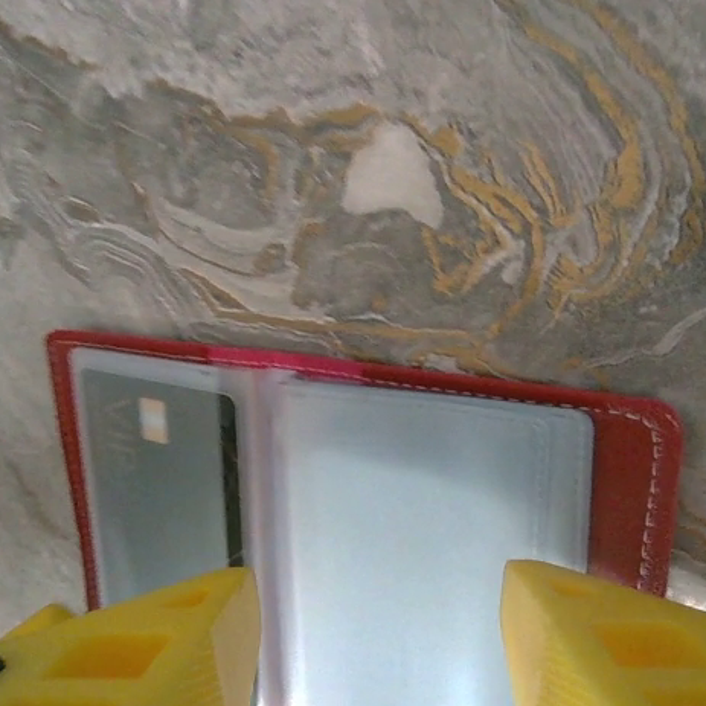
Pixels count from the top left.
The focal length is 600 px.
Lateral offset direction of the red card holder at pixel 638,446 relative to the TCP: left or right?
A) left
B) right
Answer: B
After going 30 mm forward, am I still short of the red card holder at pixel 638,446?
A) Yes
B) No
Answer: B
